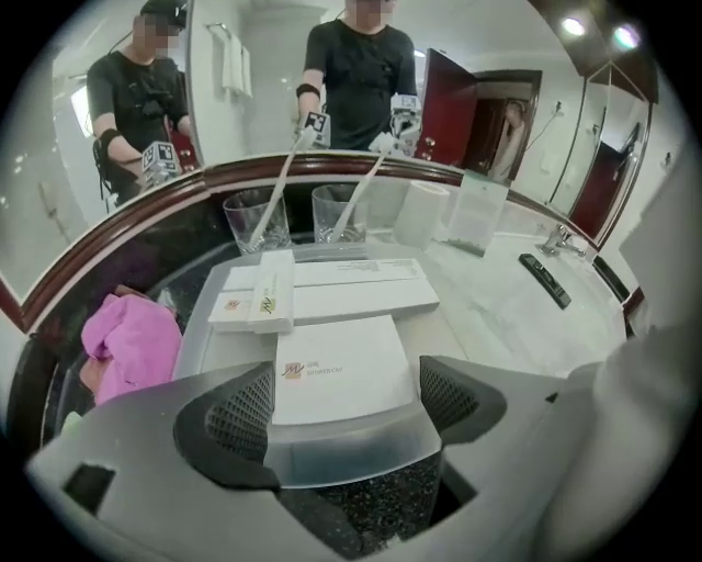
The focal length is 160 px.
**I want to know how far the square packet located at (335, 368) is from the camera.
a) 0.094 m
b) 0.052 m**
a

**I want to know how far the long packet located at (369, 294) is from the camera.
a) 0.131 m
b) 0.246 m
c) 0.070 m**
a

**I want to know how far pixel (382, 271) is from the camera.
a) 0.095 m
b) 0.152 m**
b

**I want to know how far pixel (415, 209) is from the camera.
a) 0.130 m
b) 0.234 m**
b

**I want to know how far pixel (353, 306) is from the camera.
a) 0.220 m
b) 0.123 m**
b

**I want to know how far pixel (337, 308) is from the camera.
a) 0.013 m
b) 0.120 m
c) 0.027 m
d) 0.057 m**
b

